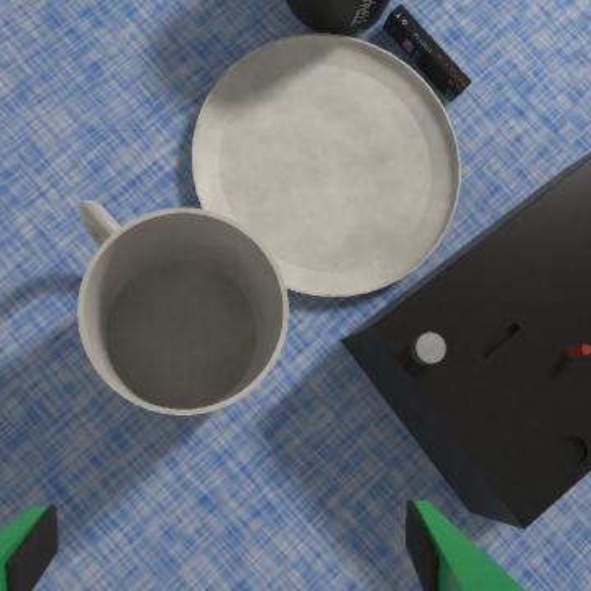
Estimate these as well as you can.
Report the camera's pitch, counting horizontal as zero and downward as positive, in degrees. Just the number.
77
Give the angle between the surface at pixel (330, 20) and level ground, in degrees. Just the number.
90
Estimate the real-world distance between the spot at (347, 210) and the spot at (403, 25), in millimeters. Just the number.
127
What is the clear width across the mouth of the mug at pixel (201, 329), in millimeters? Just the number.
92
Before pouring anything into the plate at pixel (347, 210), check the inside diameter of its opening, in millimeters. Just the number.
170
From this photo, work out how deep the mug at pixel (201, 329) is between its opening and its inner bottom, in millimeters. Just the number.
106
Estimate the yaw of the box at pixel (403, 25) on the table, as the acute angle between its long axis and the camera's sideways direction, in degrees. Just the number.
48
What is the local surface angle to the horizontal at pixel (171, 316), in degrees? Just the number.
0
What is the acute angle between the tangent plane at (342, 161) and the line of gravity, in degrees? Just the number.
90
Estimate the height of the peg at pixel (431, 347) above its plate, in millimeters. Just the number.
10
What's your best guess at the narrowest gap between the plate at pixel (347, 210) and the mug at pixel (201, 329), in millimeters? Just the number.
8
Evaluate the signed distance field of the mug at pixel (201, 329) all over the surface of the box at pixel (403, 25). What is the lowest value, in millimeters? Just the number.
188
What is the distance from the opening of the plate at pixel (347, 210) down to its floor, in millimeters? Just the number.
9
